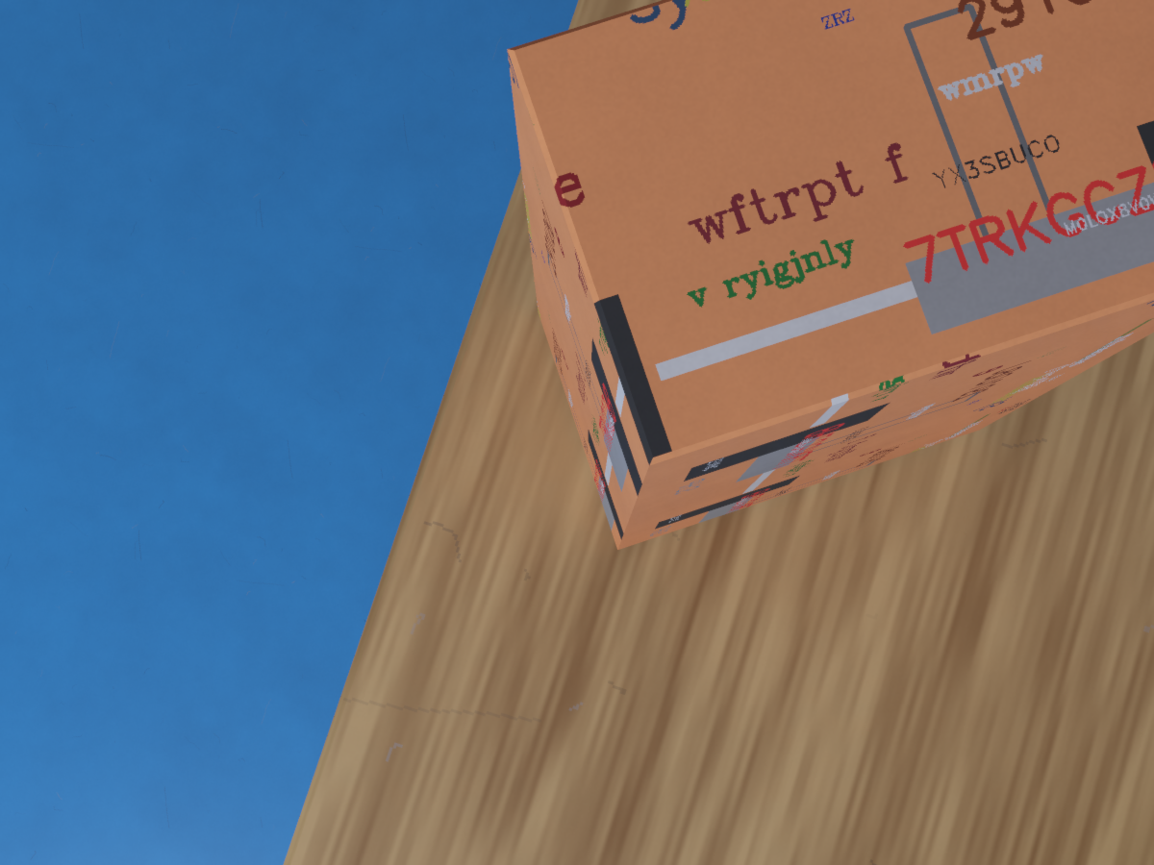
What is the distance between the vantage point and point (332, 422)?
1.170 meters

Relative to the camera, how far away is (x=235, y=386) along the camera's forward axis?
1174 mm

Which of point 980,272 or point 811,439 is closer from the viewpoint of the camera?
point 980,272

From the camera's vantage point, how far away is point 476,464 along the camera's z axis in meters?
0.370

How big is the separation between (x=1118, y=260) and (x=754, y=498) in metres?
0.147

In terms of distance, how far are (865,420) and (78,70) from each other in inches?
43.37

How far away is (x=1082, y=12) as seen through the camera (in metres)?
0.212

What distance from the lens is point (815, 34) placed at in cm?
21.1

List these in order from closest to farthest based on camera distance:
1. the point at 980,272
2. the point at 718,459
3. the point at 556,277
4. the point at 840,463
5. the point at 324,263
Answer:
the point at 980,272, the point at 718,459, the point at 556,277, the point at 840,463, the point at 324,263

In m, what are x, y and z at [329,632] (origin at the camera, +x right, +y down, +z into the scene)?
(-0.186, 0.151, 1.147)

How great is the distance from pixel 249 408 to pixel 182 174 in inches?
7.70

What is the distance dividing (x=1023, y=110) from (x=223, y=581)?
1.011 metres

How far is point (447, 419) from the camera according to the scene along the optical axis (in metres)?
0.372

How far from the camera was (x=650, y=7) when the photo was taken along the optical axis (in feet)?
0.695

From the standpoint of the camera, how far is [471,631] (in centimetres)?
36.4

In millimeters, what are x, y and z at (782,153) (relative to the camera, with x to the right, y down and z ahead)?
(28, -38, 209)

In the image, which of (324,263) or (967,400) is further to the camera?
(324,263)
